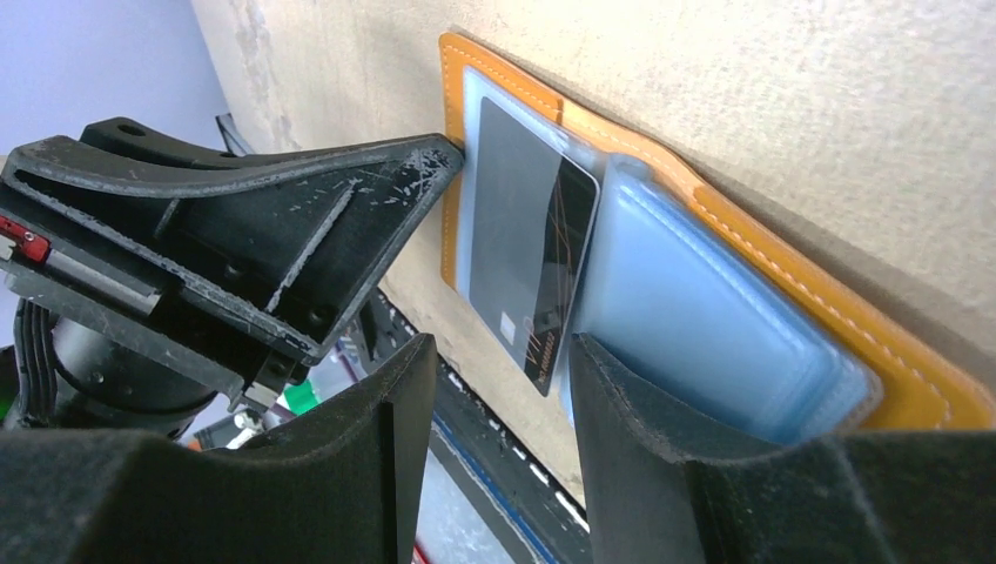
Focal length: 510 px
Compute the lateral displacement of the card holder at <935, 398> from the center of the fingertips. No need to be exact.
Approximately 3in to the right.
